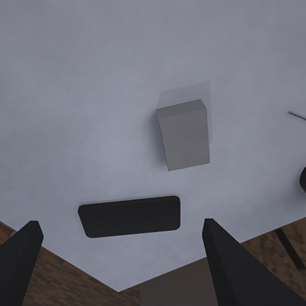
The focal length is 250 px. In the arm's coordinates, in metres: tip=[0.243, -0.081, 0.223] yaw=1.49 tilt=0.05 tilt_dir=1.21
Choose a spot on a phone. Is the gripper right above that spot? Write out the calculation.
Phone: at (130, 217)
Spot straight below the gripper: (121, 88)
Error right in the picture ≈ 0.001 m
Error up in the picture ≈ -0.203 m
Picture right, in the arm's axes = (cos(yaw), sin(yaw)) = (cos(1.49), sin(1.49)) = (0.081, 0.997)
Picture up, in the arm's axes = (-sin(yaw), cos(yaw)) = (-0.997, 0.081)
Move = error right · picture right + error up · picture up = 0.001 · (0.081, 0.997) + (-0.203) · (-0.997, 0.081) = (0.202, -0.015) m
New position = tip + move = (0.243, -0.081) + (0.202, -0.015) = (0.445, -0.096) m
Length of the move = √(0.202² + (-0.015)²) = 0.203 m
Lined up (within 0.02 m)? 0.203 ≥ 0.02, so no
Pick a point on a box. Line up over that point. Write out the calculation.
Box: at (184, 134)
Spot straight below the gripper: (121, 88)
Error right in the picture ≈ 0.067 m
Error up in the picture ≈ -0.047 m
Picture right, in the arm's axes = (cos(yaw), sin(yaw)) = (cos(1.49), sin(1.49)) = (0.081, 0.997)
Picture up, in the arm's axes = (-sin(yaw), cos(yaw)) = (-0.997, 0.081)
Move = error right · picture right + error up · picture up = 0.067 · (0.081, 0.997) + (-0.047) · (-0.997, 0.081) = (0.052, 0.063) m
New position = tip + move = (0.243, -0.081) + (0.052, 0.063) = (0.295, -0.018) m
Length of the move = √(0.052² + 0.063²) = 0.082 m
Lined up before the move (within 0.02 m)? 0.082 ≥ 0.02, so no
